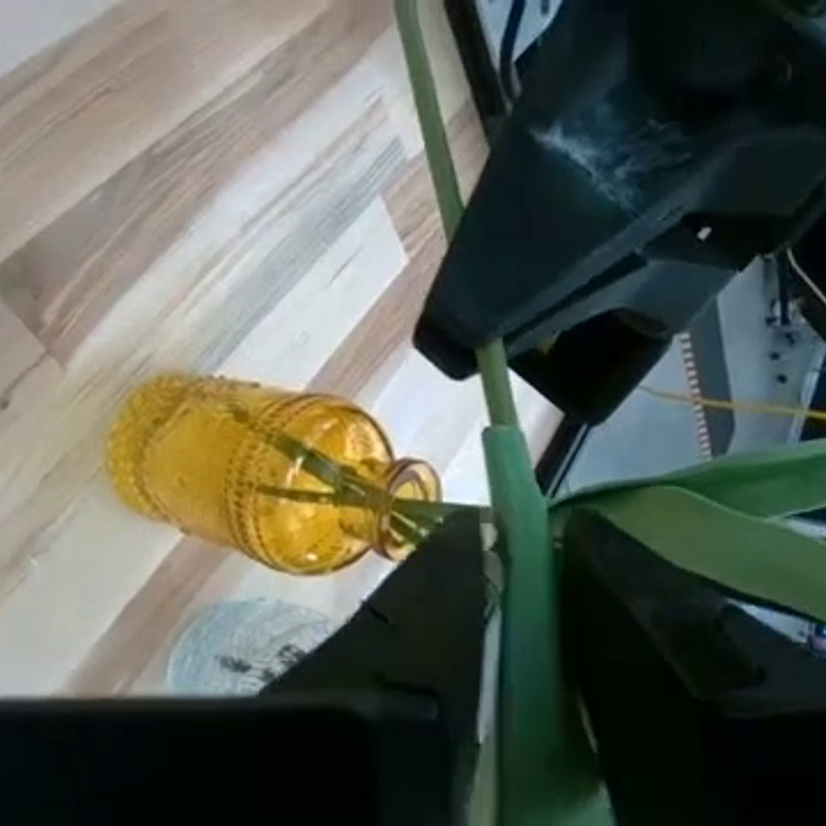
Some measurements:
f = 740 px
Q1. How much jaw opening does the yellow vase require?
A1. approx. 5.6 centimetres

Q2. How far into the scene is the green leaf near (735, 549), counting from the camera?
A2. approx. 14.0 centimetres

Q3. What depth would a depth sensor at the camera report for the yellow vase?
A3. approx. 25.7 centimetres

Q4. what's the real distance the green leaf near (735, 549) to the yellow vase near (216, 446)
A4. approx. 17.9 centimetres

